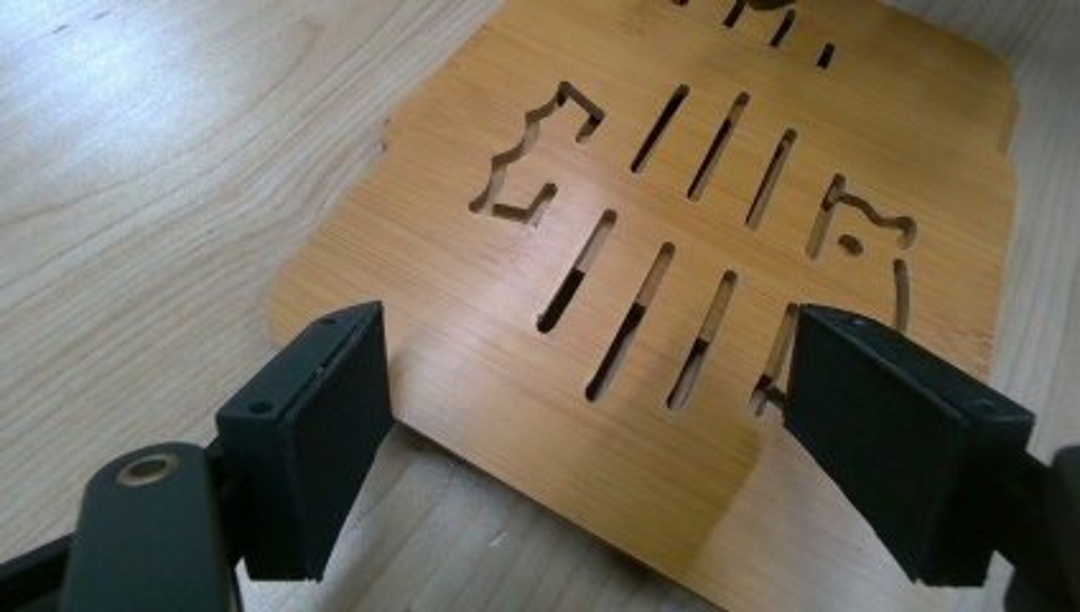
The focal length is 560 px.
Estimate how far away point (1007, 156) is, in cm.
16.5
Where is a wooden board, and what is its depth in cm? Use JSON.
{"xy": [587, 261], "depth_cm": 12.8}
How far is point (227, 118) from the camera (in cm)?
14.3
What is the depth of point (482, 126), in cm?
13.9
